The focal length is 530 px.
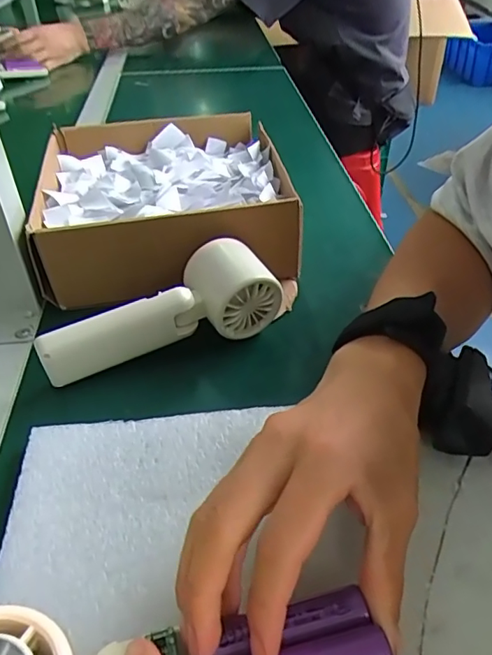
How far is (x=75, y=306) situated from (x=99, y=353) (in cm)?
8.0

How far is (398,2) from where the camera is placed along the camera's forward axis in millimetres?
1222

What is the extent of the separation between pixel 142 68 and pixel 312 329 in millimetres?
777

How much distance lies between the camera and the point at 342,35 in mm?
1155

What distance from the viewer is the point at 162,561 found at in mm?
252

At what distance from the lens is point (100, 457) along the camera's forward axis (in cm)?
29.6

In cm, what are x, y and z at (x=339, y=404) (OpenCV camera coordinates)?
(4.1, 3.4, 23.0)

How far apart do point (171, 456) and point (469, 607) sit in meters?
0.162

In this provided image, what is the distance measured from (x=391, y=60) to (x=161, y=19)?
1.770 ft

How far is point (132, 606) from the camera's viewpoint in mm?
236

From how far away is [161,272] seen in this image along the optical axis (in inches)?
15.86

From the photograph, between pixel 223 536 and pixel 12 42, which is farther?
pixel 12 42

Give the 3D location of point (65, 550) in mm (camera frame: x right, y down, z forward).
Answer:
(-88, 108, 256)

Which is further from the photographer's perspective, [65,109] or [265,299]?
[65,109]

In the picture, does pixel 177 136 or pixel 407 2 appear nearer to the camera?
pixel 177 136

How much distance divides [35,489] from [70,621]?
0.241ft

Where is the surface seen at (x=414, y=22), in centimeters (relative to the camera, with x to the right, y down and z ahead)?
(41.6, -75.2, 130.0)

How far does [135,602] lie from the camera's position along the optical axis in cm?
23.8

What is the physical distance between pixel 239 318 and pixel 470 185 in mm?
180

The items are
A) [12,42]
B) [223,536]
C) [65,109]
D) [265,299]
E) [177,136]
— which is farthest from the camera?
[65,109]

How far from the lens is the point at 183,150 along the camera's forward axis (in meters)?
0.520

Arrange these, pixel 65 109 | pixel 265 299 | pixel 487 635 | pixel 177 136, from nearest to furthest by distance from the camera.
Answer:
pixel 487 635 → pixel 265 299 → pixel 177 136 → pixel 65 109

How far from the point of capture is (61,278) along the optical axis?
38.7cm
